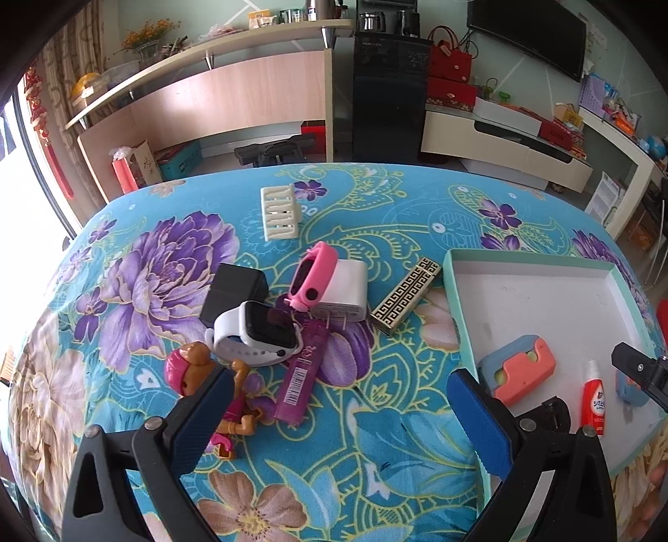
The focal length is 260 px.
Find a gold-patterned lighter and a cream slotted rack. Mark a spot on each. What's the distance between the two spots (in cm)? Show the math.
Gold-patterned lighter: at (405, 296), depth ≈ 19.7 cm
Cream slotted rack: at (278, 212), depth ≈ 21.8 cm
Difference in the image plane ≈ 13.0 cm
Depth difference = 21.8 − 19.7 = 2.1 cm
Straight-line distance = √(difference in the image plane² + depth difference²) = √(13.0² + 2.1²) = 13.2 cm
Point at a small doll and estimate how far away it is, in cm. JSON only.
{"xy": [188, 370], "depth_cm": 13.6}
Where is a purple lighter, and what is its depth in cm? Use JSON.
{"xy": [301, 375], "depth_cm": 16.5}
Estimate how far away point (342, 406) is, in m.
0.160
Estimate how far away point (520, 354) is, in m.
0.151
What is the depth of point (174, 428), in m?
0.061
